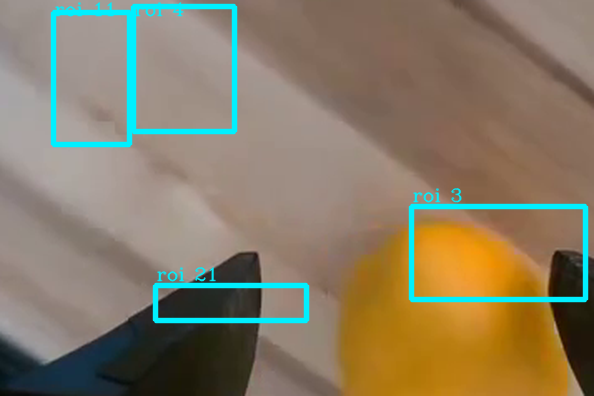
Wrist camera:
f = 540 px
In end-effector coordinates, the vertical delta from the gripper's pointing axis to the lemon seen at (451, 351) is 0.02 m down.
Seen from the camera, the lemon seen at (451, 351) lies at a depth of 0.12 m.
